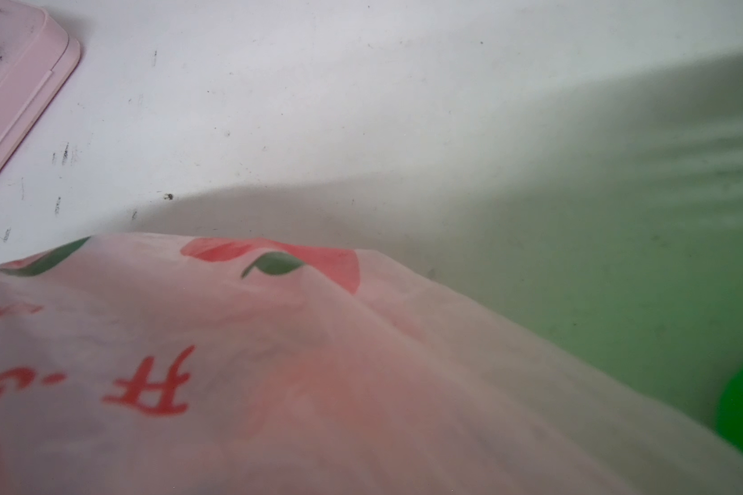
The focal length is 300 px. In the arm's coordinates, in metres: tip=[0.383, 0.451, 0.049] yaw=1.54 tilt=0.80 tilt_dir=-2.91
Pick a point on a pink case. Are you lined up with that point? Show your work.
Pink case: at (1, 68)
Spot straight below the gripper: (365, 416)
Gap right in the image ≈ -0.234 m
Gap up in the image ≈ 0.196 m
Image right, in the arm's axes = (cos(yaw), sin(yaw)) = (cos(1.54), sin(1.54)) = (0.031, 1.000)
Image up, in the arm's axes = (-sin(yaw), cos(yaw)) = (-1.000, 0.031)
Move = gap right * image right + gap up * image up = -0.234 * (0.031, 1.000) + 0.196 * (-1.000, 0.031) = (-0.203, -0.228) m
Target = tip + move = (0.383, 0.451) + (-0.203, -0.228) = (0.180, 0.223) m
Distance to move = sqrt((-0.203)^2 + (-0.228)^2) = 0.305 m
Lined up (within 0.02 m)? 0.305 >= 0.02, so no
